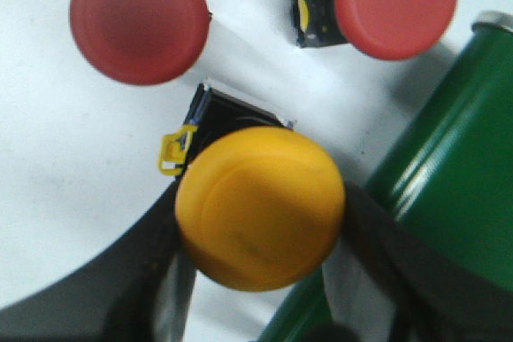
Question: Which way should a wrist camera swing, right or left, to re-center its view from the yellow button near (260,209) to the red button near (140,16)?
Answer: left

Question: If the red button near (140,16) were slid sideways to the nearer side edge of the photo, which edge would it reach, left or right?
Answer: left

